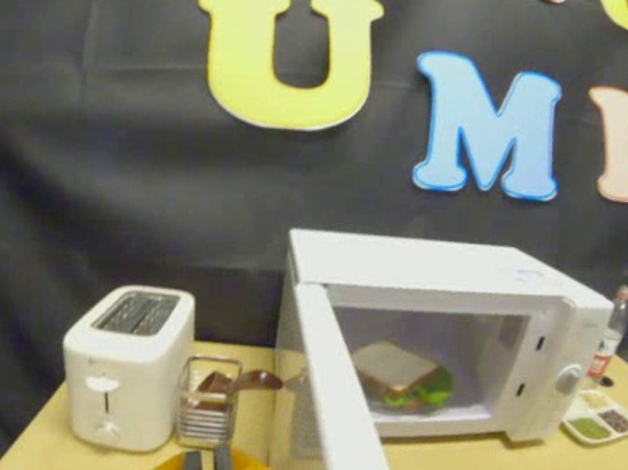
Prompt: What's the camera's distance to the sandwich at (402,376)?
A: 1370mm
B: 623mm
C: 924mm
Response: B

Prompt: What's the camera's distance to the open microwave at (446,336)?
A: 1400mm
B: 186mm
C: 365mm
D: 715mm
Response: D

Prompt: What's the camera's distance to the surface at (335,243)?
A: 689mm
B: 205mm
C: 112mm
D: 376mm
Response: A

